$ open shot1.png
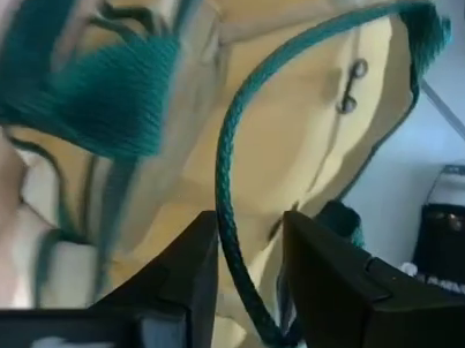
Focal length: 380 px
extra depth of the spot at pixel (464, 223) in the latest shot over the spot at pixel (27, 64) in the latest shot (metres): 2.16
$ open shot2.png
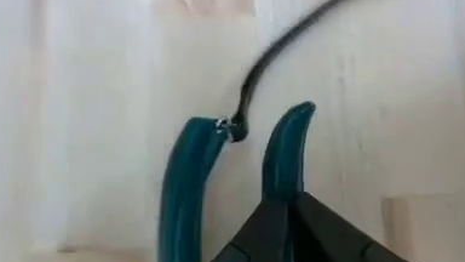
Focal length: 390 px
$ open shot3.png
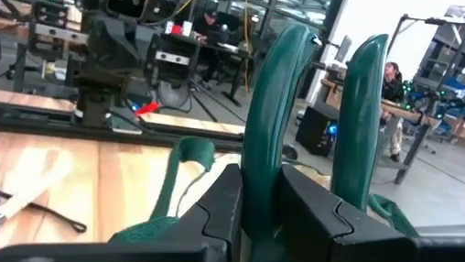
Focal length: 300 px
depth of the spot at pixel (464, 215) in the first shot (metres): 2.36
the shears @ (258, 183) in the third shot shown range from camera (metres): 0.10
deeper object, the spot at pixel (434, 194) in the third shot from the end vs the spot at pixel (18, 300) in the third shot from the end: spot at pixel (434, 194) in the third shot from the end
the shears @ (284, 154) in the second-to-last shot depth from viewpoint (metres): 0.15
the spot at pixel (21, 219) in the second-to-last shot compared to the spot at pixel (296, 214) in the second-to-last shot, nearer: spot at pixel (296, 214) in the second-to-last shot
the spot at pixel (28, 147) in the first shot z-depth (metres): 0.19
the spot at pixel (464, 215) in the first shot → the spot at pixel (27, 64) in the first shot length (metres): 2.69
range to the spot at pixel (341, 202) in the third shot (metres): 0.07
